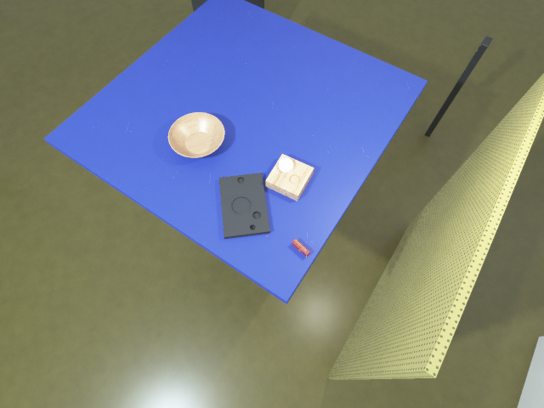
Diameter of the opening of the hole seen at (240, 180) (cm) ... 2.1
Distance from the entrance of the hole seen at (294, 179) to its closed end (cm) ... 0.4
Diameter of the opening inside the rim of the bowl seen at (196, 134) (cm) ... 16.0
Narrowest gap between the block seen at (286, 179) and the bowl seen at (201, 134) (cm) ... 16.8
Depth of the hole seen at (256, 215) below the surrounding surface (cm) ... 0.8
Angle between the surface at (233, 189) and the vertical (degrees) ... 90
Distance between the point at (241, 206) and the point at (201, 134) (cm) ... 28.4
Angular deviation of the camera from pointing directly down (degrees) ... 27
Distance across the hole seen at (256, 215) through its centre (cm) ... 2.3
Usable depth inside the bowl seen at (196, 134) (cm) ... 4.1
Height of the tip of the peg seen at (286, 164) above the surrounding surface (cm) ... 1.1
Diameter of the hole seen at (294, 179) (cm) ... 3.1
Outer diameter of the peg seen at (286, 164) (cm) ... 4.1
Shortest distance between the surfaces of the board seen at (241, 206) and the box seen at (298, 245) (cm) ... 6.5
